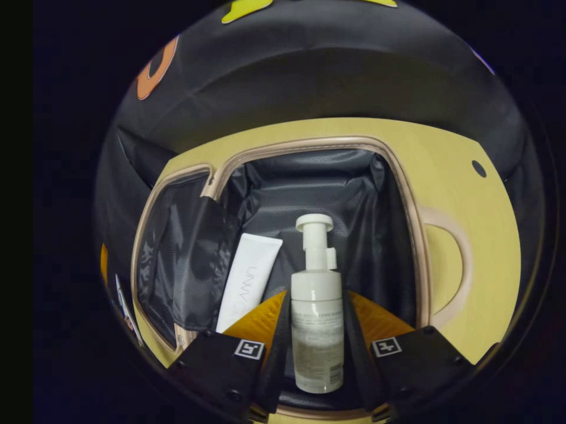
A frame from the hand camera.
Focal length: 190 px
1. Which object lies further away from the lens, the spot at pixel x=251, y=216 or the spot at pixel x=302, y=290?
spot at pixel x=251, y=216
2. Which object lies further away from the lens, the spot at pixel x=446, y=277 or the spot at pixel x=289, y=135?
spot at pixel x=289, y=135
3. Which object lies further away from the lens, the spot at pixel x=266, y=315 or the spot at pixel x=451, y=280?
spot at pixel x=451, y=280
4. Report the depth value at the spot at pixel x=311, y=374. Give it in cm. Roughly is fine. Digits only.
8
